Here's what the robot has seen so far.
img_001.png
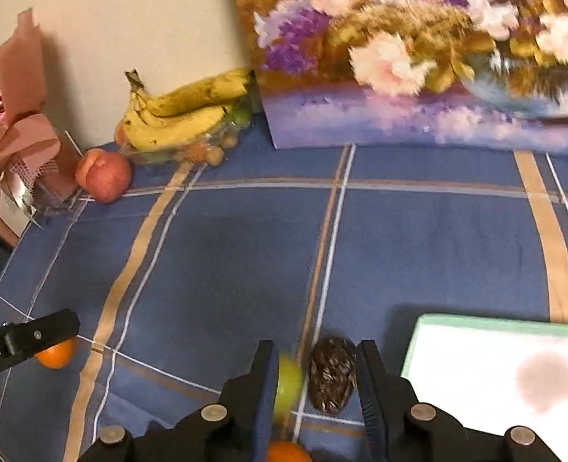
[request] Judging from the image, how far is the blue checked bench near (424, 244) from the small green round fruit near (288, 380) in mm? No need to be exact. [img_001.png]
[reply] 155
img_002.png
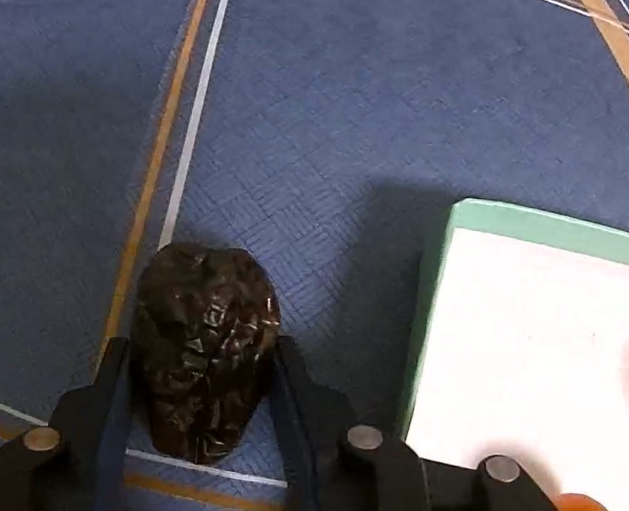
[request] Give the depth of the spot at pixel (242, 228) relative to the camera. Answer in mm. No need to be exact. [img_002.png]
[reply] 137
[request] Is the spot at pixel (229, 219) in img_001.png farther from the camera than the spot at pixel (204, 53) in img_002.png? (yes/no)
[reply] Yes
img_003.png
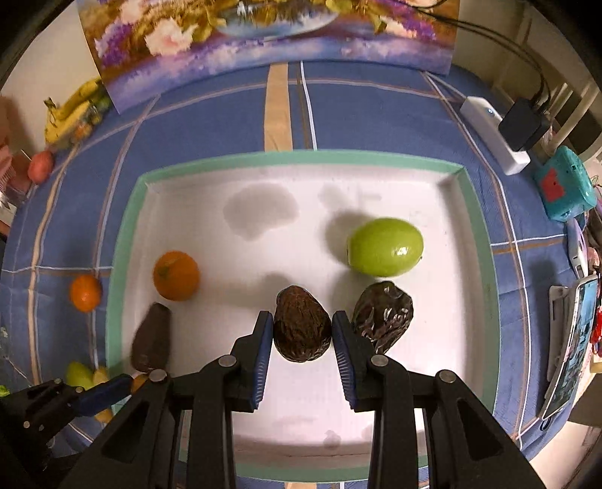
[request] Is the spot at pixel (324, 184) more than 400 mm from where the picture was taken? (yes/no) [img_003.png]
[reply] No
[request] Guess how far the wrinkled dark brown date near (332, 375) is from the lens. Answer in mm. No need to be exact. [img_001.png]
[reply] 199
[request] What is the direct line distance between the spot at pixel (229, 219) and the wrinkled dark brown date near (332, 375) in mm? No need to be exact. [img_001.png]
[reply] 203
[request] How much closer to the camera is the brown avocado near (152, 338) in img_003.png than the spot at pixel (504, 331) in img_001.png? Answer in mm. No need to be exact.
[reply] 51
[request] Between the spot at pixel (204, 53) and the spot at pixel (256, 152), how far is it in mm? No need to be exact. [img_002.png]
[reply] 50
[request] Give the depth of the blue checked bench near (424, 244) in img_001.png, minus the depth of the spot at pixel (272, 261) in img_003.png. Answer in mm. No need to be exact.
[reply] 98
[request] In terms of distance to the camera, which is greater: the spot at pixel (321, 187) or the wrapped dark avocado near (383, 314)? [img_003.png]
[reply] spot at pixel (321, 187)
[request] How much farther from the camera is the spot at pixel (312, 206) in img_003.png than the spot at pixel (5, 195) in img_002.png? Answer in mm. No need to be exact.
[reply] 40
